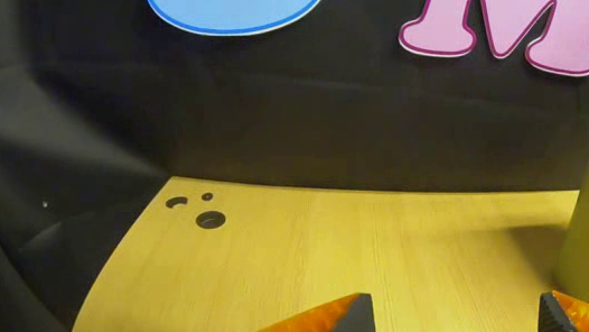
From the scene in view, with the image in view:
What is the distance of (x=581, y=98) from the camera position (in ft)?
1.52

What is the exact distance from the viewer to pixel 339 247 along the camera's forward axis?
1.771ft

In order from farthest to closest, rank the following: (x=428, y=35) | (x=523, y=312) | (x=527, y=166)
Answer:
(x=527, y=166) → (x=428, y=35) → (x=523, y=312)

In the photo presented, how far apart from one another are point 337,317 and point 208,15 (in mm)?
500

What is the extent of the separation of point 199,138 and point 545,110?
62.0cm

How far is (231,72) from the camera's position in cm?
55.1

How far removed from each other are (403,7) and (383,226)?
39.3 centimetres

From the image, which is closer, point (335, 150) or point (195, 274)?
point (195, 274)

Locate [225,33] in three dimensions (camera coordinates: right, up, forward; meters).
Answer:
(-0.120, 0.214, 0.507)

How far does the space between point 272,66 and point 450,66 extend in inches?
10.83

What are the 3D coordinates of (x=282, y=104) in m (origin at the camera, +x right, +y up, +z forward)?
(-0.022, 0.108, 0.573)

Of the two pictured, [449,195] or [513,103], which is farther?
[449,195]

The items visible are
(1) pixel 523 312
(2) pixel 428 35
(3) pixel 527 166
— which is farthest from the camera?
(3) pixel 527 166

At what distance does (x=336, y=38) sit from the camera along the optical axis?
49.4 centimetres

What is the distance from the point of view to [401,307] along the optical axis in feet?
1.37

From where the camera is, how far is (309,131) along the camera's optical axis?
1.956 ft

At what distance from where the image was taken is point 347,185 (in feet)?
2.15

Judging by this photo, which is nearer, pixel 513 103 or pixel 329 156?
pixel 513 103

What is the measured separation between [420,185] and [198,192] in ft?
1.41

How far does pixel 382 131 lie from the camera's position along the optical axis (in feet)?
1.88

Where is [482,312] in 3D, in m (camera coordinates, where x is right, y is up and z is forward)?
(0.219, -0.223, 0.382)

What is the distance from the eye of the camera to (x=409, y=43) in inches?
18.69

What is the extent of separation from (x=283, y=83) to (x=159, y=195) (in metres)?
0.36
